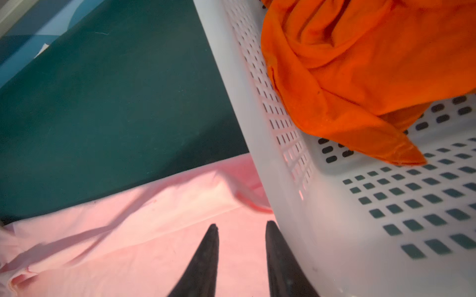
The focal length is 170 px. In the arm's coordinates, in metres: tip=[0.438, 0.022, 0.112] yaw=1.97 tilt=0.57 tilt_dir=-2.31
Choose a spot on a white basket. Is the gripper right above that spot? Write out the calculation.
White basket: at (285, 230)
Where the gripper would land: (259, 193)
Offset right in the image ≈ 0.027 m
Offset up in the image ≈ 0.012 m (as if seen from straight overhead; perspective puts the point's pixel below the landing spot)
Image right, in the arm's axes = (cos(yaw), sin(yaw)) = (cos(1.97), sin(1.97)) = (-0.389, 0.921)
Image up, in the arm's axes = (-sin(yaw), cos(yaw)) = (-0.921, -0.389)
Move = offset right × image right + offset up × image up = 0.027 × (-0.389, 0.921) + 0.012 × (-0.921, -0.389) = (-0.022, 0.020) m
Target = tip + move = (0.438, 0.022) + (-0.022, 0.020) = (0.416, 0.042) m
Length of the move = √((-0.022)² + 0.020²) = 0.030 m
Lined up (within 0.02 m)? 0.030 ≥ 0.02, so no
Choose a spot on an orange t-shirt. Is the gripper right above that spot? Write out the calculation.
Orange t-shirt: at (361, 64)
Where the gripper would land: (259, 193)
Offset right in the image ≈ 0.088 m
Offset up in the image ≈ 0.109 m
Image right, in the arm's axes = (cos(yaw), sin(yaw)) = (cos(1.97), sin(1.97)) = (-0.389, 0.921)
Image up, in the arm's axes = (-sin(yaw), cos(yaw)) = (-0.921, -0.389)
Move = offset right × image right + offset up × image up = 0.088 × (-0.389, 0.921) + 0.109 × (-0.921, -0.389) = (-0.135, 0.039) m
Target = tip + move = (0.438, 0.022) + (-0.135, 0.039) = (0.303, 0.061) m
Length of the move = √((-0.135)² + 0.039²) = 0.141 m
Lined up (within 0.02 m)? 0.141 ≥ 0.02, so no
